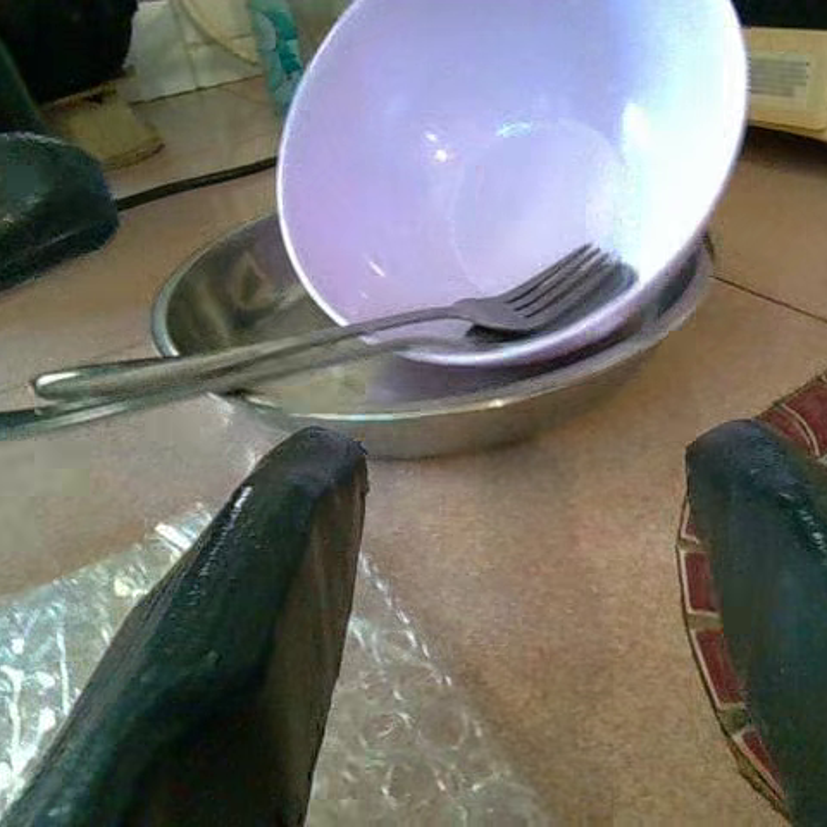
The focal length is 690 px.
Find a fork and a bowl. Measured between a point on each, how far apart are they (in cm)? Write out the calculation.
Fork: pixel (557, 292), depth ≈ 22.2 cm
Bowl: pixel (469, 138), depth ≈ 24.3 cm
Offset in the image plane ≈ 6.4 cm
Depth offset = 24.3 - 22.2 = 2.1 cm
Total distance = √(offset in the image plane² + depth offset²) = √(6.4² + 2.1²) = 6.7 cm
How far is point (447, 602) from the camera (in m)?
0.155
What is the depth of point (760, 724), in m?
0.078
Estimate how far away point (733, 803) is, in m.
0.116
